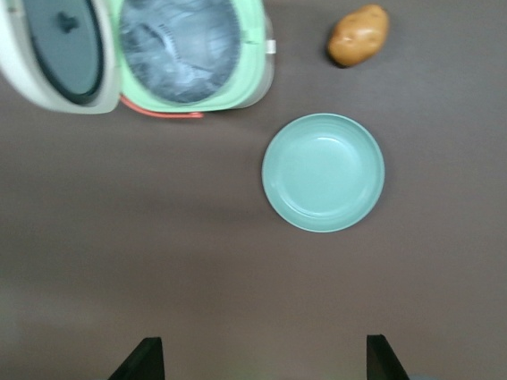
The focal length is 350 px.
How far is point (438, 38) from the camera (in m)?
0.52
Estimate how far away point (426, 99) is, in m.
0.54
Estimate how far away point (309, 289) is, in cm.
65.2
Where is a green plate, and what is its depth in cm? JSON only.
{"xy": [323, 164], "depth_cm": 57.6}
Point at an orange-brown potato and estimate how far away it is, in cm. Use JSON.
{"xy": [359, 38], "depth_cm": 47.7}
